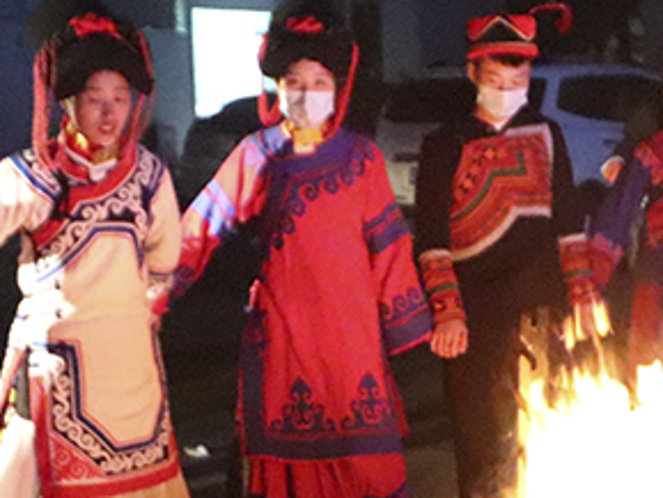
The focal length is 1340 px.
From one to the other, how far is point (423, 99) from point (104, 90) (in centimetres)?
1039

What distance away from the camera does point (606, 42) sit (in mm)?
23713

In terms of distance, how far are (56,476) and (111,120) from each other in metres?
1.10

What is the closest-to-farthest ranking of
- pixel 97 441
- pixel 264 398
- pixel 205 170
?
1. pixel 97 441
2. pixel 264 398
3. pixel 205 170

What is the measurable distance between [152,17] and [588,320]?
18293 mm

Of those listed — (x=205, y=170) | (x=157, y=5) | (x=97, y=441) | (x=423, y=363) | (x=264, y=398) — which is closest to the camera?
(x=97, y=441)

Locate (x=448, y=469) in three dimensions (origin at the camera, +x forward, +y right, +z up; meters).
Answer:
(6.92, 0.61, -1.15)

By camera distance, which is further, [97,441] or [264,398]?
[264,398]

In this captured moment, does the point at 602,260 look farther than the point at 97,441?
Yes

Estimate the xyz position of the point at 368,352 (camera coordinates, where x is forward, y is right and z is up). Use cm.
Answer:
(497, 14, -38)

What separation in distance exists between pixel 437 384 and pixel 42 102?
5.32m

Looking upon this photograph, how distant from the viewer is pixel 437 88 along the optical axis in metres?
14.4

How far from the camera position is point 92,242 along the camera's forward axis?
4187 millimetres

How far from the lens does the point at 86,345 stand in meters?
4.21

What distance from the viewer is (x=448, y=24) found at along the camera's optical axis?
21389 millimetres

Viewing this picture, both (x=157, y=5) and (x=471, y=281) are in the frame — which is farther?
(x=157, y=5)

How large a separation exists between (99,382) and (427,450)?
3396 millimetres

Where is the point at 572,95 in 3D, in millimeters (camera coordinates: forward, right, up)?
(13484, 2449, 1567)

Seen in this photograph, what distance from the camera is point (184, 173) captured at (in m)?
17.0

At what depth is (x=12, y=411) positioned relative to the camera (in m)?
4.31

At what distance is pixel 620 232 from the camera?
533cm

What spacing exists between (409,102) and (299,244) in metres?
9.77

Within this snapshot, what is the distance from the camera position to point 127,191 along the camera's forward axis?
4.32 meters
